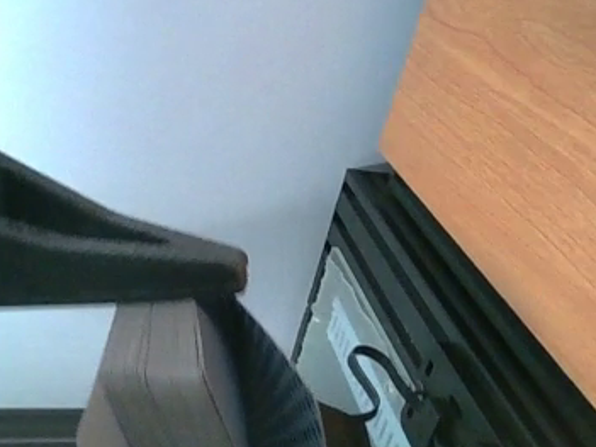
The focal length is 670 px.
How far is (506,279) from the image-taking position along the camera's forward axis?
341 millimetres

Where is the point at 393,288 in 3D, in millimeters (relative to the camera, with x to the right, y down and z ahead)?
(66, 46, 470)

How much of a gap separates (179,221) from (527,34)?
0.311m

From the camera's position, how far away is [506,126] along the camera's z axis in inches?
14.01

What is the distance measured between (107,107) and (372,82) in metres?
0.201

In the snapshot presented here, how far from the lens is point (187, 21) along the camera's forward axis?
0.472m

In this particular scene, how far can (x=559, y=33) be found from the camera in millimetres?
326

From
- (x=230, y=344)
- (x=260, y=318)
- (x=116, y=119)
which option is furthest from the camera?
(x=260, y=318)

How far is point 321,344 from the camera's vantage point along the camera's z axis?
580 mm

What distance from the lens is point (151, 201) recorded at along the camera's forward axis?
0.537m

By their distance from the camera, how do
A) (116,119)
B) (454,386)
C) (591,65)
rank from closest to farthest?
(591,65) → (454,386) → (116,119)

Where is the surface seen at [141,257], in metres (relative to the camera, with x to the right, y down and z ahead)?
(-0.027, 0.006, 0.113)

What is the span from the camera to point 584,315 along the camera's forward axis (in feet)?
0.948

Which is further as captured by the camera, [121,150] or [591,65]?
[121,150]

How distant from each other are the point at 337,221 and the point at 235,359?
46.4 centimetres

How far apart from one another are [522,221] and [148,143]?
292 millimetres

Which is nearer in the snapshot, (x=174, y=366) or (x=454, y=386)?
(x=174, y=366)

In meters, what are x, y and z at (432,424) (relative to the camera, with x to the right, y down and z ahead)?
(0.079, 0.118, 0.386)

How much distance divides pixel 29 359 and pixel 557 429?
1.530 ft

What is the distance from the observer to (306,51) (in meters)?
0.502

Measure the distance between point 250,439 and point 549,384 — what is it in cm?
24.7

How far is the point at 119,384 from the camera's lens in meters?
0.081

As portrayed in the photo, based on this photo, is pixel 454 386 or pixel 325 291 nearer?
pixel 454 386
